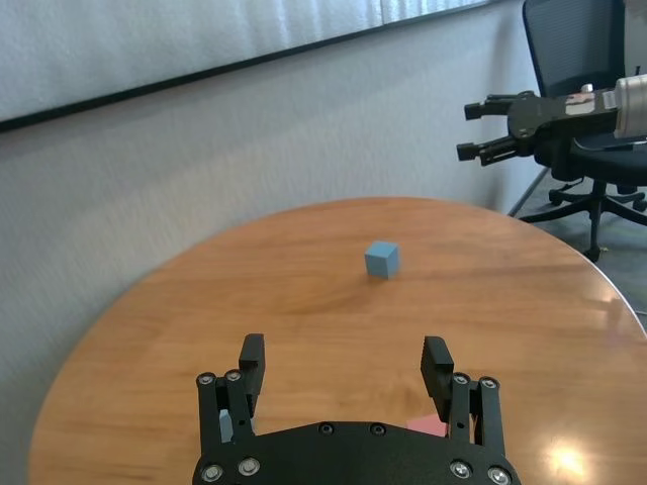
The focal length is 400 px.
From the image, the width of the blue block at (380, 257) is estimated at 0.04 meters.
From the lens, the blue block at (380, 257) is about 0.46 meters away.
